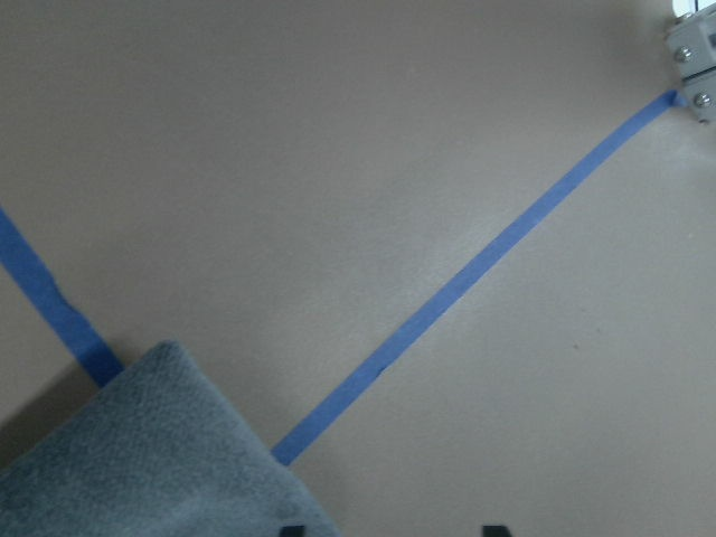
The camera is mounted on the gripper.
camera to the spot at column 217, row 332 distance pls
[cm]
Approximately 19.9 centimetres.
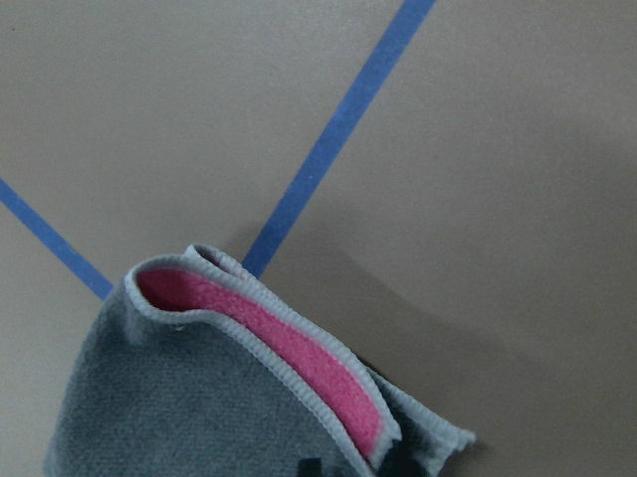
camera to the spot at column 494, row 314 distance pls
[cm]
Approximately 15.4 centimetres.
